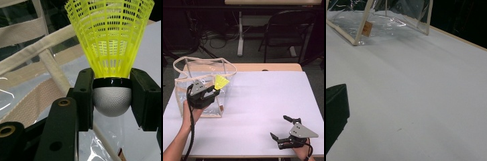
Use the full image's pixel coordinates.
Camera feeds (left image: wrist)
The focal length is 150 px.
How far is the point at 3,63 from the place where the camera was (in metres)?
0.138

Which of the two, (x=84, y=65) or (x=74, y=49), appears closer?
(x=84, y=65)

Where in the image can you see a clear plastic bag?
(10, 77)

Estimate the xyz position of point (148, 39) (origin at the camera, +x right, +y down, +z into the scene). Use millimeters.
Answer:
(219, -133, 448)

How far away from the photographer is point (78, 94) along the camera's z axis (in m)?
0.077

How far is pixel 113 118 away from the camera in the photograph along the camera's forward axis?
267mm

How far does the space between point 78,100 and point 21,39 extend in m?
0.182

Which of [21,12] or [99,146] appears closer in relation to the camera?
[21,12]

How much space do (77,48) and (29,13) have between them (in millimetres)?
261

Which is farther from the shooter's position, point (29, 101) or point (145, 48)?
point (145, 48)

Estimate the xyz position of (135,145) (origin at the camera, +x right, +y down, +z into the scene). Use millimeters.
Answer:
(89, 106, 226)

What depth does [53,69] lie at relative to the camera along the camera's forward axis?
0.438ft

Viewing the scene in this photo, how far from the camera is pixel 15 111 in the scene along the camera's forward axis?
0.415 feet

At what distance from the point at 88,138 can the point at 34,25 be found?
19.6 centimetres

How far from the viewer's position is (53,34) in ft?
0.432

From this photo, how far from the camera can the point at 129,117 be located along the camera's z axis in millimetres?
264

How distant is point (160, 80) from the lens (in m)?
0.318

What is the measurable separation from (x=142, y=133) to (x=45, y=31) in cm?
23.0

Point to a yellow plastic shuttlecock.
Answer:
(109, 37)
